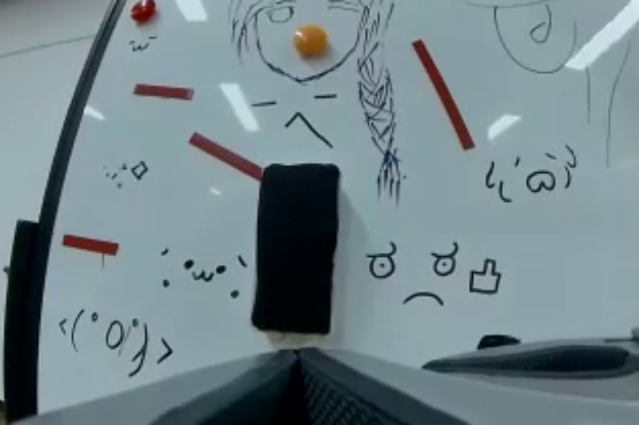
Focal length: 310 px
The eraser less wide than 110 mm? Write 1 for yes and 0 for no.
1
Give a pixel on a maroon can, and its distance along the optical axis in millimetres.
not in the image
